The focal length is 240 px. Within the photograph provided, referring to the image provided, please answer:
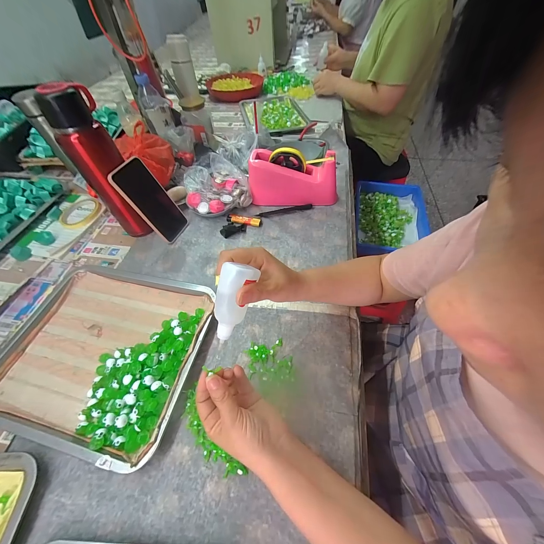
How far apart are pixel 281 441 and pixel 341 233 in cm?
38.8

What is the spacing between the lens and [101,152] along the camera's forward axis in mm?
401

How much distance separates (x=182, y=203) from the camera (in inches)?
22.06

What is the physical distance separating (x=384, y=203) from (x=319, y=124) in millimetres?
381

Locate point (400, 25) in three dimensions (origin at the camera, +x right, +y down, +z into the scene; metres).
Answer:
(0.356, -0.682, 0.652)

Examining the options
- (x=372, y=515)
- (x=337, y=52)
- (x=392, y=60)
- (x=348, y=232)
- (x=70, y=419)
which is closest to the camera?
(x=372, y=515)

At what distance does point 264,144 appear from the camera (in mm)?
656

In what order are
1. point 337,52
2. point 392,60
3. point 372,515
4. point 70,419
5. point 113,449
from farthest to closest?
point 337,52 → point 392,60 → point 70,419 → point 113,449 → point 372,515

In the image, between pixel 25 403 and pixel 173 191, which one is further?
pixel 173 191

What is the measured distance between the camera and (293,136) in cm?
72.9

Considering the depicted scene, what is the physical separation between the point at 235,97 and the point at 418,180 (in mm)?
1402

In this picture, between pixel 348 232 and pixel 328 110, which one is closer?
pixel 348 232

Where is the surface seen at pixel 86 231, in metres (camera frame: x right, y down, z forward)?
(-0.431, -0.093, 0.547)

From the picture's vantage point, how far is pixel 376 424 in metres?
0.40

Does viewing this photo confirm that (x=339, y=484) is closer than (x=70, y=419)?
Yes

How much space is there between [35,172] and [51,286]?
455mm

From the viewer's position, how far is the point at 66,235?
1.746 ft

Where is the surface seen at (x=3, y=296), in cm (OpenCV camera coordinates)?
(-52.3, 4.7, 45.8)

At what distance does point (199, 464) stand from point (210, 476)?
0.063 feet

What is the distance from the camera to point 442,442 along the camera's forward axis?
0.711ft

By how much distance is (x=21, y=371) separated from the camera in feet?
1.21

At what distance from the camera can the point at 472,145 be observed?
1692mm

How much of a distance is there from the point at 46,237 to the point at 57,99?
1.037 feet
